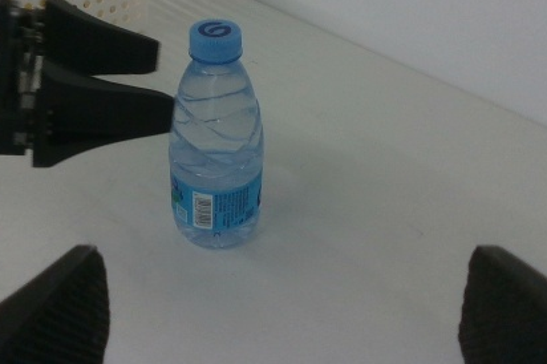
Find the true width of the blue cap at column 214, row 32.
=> About 2.9 centimeters.
